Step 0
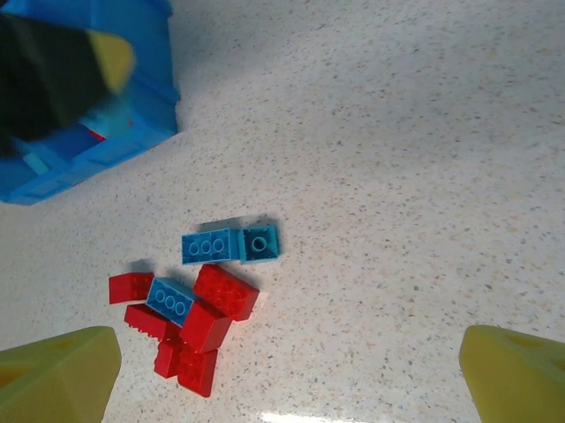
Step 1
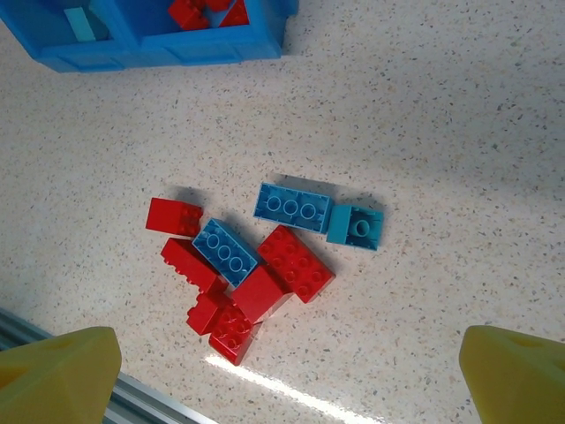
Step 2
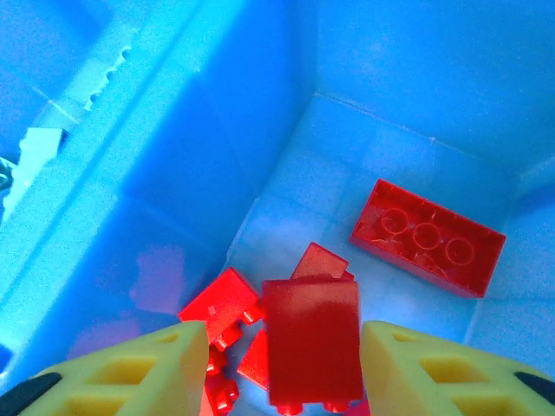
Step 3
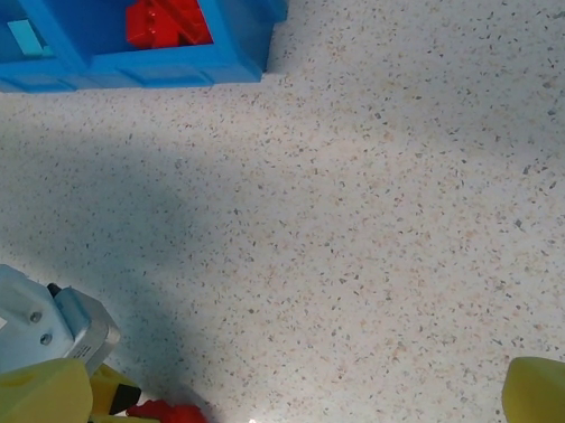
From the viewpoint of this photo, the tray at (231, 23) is 282 mm away.
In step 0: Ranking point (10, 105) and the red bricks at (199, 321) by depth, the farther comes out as the red bricks at (199, 321).
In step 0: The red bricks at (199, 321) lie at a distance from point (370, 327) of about 160 mm.
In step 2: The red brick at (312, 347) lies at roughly 117 mm from the camera.
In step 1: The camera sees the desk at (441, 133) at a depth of 281 mm.
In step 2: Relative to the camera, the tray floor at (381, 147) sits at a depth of 192 mm.
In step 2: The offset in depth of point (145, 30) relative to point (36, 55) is -104 mm.
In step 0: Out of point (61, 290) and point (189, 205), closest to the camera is point (189, 205).
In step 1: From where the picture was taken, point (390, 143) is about 295 mm away.
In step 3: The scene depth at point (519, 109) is 259 mm.
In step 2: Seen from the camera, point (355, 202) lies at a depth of 187 mm.
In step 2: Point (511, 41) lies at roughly 120 mm from the camera.
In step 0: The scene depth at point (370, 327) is 285 mm.
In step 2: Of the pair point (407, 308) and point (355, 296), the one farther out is point (407, 308).
